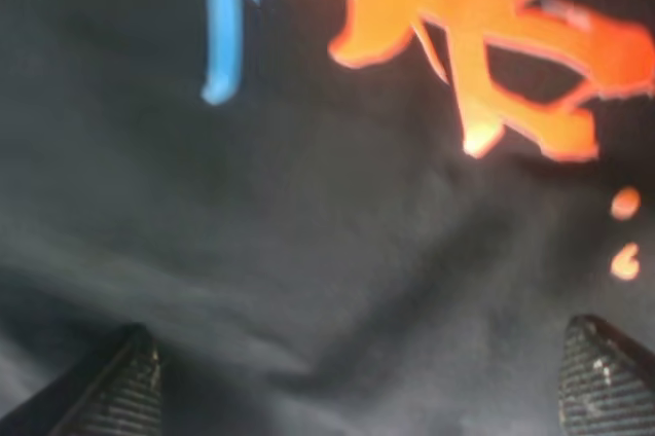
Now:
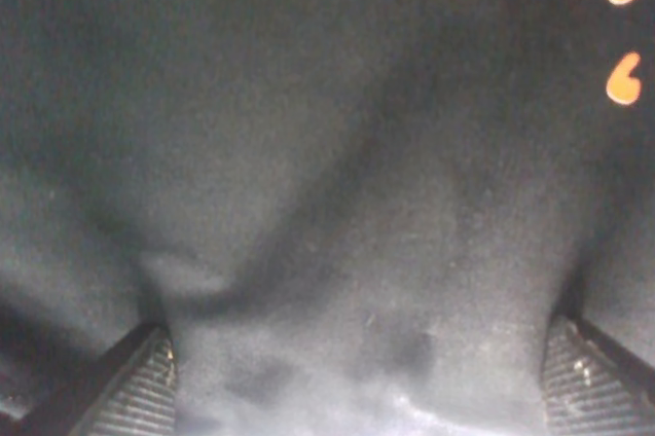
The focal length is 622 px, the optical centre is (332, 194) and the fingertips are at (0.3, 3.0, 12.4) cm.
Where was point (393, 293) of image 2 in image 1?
[437, 394]
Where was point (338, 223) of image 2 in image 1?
[399, 340]
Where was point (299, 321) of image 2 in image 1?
[363, 406]
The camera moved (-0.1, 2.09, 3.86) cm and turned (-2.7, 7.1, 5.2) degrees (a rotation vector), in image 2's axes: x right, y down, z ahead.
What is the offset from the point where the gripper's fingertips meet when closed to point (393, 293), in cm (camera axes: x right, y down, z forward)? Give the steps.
Match in image 1: (437, 394)
Lens distortion: small
Corrected for the turn = (437, 394) rotated by (2.7, -7.1, -5.2) degrees = (374, 353)
Disparity in y = 353 - 293 = 60 px
Pixels from centre = 353 - 194 = 159 px
Depth = (focal length × move down - pixels from centre × move ahead) / disparity = (622 × 2.09 - 159 × 3.86) / 60 = (1299.98 - 613.74) / 60 = 686.24 / 60 = 11.4 cm
Right of the camera = (x - centre x) × depth / focal length = (393 - 332) × 11.4 / 622 = 1.1 cm
Down from the camera = (y - centre y) × depth / focal length = (293 - 194) × 11.4 / 622 = 1.8 cm
Offset = (right, down, depth) - fingertips = (1.1, 1.8, 11.4) - (0.3, 3.0, 12.4) = (0.8, -1.2, -1.0) cm
Would the fingertips close on that exact spot? maybe
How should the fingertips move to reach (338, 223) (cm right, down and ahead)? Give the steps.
Match in image 1: (399, 340)
Lens distortion: small
Corrected for the turn = (399, 340) rotated by (2.7, -7.1, -5.2) degrees = (333, 305)
Disparity in y = 305 - 223 = 82 px
Pixels from centre = 305 - 194 = 111 px
Depth = (focal length × move down - pixels from centre × move ahead) / disparity = (622 × 2.09 - 111 × 3.86) / 82 = (1299.98 - 428.46) / 82 = 871.52 / 82 = 10.6 cm
Right of the camera = (x - centre x) × depth / focal length = (338 - 332) × 10.6 / 622 = 0.1 cm
Down from the camera = (y - centre y) × depth / focal length = (223 - 194) × 10.6 / 622 = 0.5 cm
Offset = (right, down, depth) - fingertips = (0.1, 0.5, 10.6) - (0.3, 3.0, 12.4) = (-0.2, -2.5, -1.8) cm
Would the fingertips close on that exact spot? no
